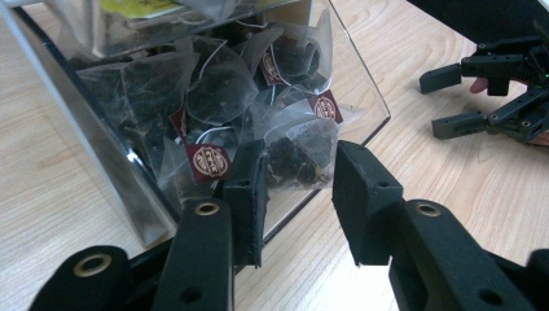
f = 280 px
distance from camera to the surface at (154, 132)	0.12 metres
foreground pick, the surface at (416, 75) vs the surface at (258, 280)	the surface at (258, 280)
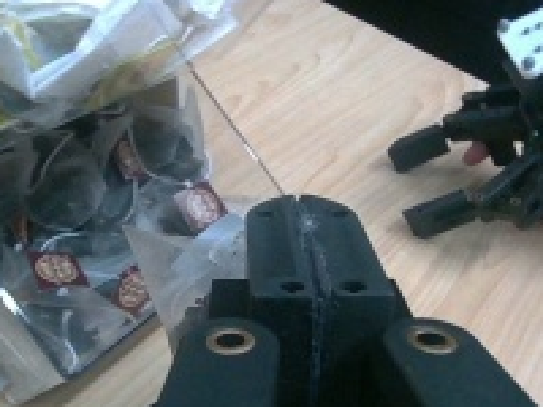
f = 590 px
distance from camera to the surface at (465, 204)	0.36 metres
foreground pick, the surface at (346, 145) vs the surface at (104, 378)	the surface at (104, 378)
